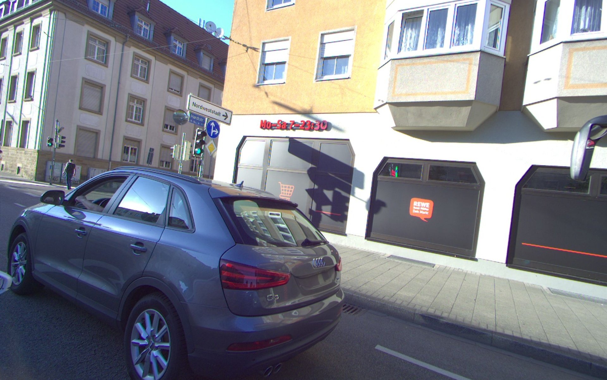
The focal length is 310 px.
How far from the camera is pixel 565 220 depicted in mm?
7274

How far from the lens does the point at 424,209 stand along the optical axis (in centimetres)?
881

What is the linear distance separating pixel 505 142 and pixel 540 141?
70 centimetres

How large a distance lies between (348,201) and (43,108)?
22.8m

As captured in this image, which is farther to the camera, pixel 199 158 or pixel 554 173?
pixel 199 158

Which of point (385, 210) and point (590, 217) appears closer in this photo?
point (590, 217)

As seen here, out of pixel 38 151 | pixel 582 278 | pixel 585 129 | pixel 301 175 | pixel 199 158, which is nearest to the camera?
pixel 585 129

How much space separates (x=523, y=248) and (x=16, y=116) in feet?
104

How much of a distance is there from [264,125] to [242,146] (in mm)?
1316

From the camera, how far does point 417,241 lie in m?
8.81

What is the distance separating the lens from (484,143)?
8.07 m

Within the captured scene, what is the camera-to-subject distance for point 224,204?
7.74 feet

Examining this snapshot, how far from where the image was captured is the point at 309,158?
10642mm

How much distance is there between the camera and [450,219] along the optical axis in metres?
8.48

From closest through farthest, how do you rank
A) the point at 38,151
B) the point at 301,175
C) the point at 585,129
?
1. the point at 585,129
2. the point at 301,175
3. the point at 38,151

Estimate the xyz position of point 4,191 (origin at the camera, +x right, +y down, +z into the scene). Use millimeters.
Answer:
(-12742, -272, 13220)

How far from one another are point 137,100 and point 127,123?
2230mm

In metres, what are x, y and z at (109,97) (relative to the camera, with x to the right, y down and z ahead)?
(-15.19, -7.56, 24.23)

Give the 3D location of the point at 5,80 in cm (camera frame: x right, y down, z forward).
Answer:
(-2371, -898, 2472)

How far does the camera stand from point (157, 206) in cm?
314

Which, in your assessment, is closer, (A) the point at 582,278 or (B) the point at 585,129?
(B) the point at 585,129

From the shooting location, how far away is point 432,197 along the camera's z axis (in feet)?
28.6

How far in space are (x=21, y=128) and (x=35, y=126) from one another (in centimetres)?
259
